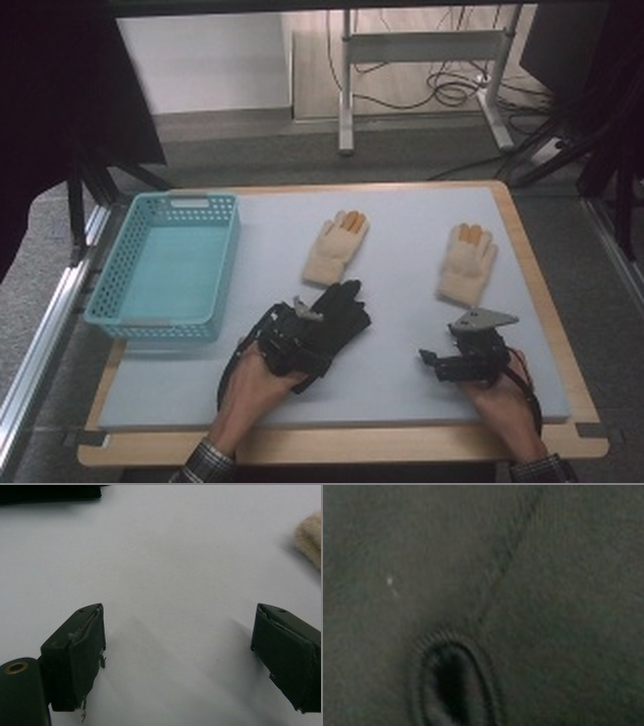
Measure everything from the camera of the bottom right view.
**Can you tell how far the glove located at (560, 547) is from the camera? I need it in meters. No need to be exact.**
Approx. 0.07 m

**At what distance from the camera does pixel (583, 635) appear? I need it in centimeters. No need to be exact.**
Approx. 7 cm

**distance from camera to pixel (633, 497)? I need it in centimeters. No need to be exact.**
Approx. 8 cm

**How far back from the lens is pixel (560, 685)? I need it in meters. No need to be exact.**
Approx. 0.07 m

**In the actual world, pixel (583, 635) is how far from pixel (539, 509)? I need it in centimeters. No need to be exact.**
Approx. 2 cm

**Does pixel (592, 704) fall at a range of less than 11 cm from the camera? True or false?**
True

